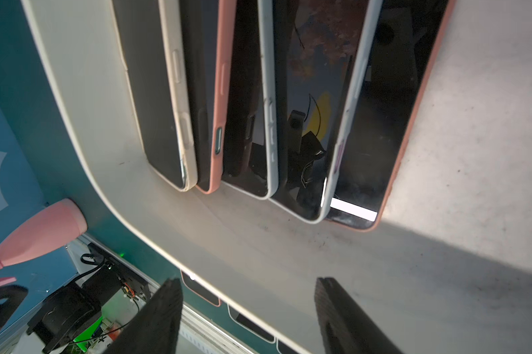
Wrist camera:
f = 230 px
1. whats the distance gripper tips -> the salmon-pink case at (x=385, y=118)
approximately 0.115 m
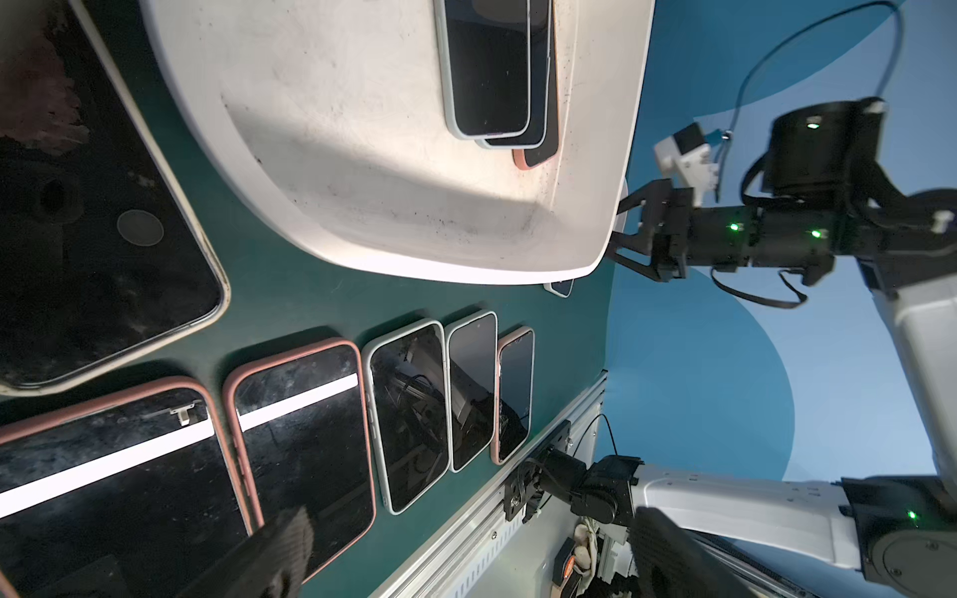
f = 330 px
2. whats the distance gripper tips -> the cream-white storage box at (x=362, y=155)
approximately 0.187 m
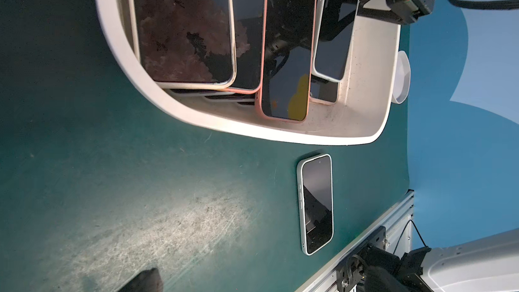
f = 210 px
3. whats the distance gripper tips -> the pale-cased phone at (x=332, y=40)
approximately 0.284 m
